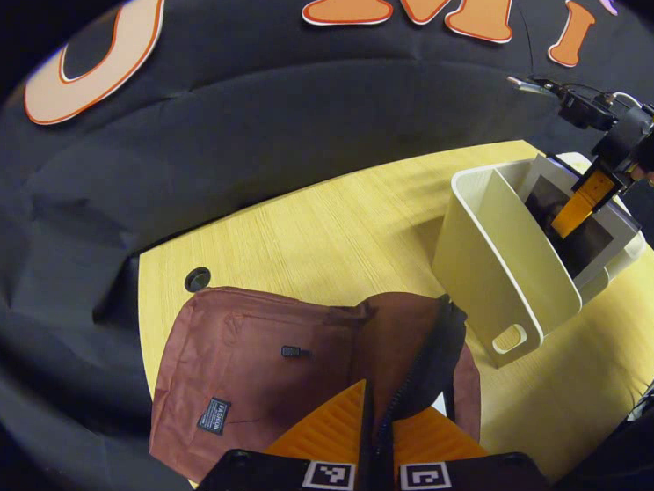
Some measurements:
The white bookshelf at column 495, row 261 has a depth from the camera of 261 millimetres.
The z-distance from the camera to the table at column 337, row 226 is 514 millimetres.
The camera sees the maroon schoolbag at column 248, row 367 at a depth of 295 millimetres.
